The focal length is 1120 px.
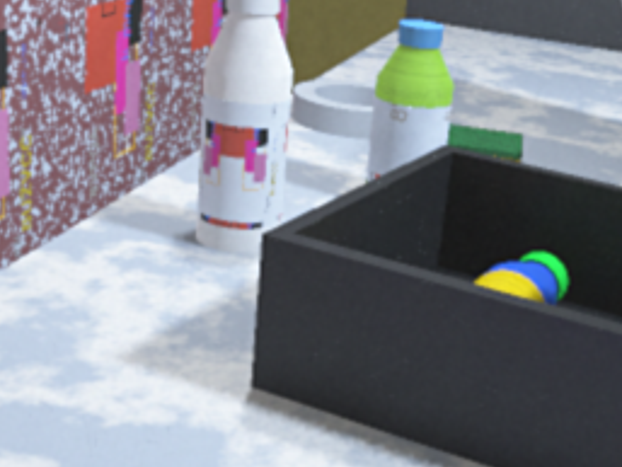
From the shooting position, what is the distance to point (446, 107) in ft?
2.46

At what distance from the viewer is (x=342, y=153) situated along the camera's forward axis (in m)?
0.89

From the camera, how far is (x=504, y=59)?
1.34 meters

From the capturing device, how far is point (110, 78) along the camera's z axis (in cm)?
112.5

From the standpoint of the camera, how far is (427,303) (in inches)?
18.08
